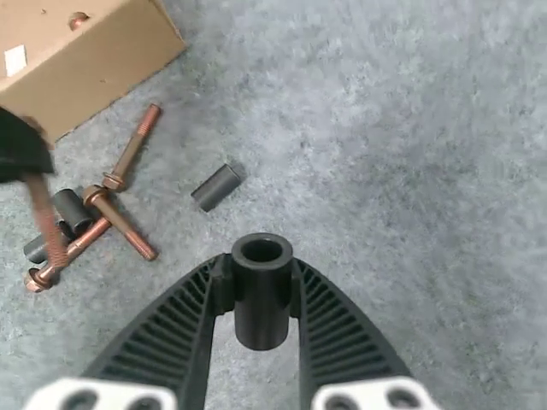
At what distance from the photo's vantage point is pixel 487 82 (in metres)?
0.265

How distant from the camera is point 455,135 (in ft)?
0.856

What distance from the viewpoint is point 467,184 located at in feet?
0.828

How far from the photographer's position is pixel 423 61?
0.277m

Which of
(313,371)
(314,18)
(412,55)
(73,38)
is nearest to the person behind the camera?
(313,371)

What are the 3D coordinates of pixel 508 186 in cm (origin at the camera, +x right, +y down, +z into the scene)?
(14.5, -1.2, 24.7)

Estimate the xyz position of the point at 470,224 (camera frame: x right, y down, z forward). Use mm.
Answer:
(120, 12, 246)

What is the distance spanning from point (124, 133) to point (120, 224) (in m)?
0.079

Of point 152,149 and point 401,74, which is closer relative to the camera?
point 401,74

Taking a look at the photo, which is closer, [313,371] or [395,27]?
[313,371]

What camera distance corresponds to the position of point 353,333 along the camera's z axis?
3.69 inches

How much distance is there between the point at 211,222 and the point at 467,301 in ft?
0.581

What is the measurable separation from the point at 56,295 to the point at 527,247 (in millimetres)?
328

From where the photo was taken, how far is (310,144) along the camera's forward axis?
11.01 inches

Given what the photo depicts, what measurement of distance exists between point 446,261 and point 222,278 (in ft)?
0.586

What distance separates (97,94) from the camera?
0.994 feet

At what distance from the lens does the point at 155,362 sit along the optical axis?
0.265 ft

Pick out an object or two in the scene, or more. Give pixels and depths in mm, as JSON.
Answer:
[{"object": "black sleeve", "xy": [261, 299], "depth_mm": 117}, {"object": "box", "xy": [85, 52], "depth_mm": 264}]
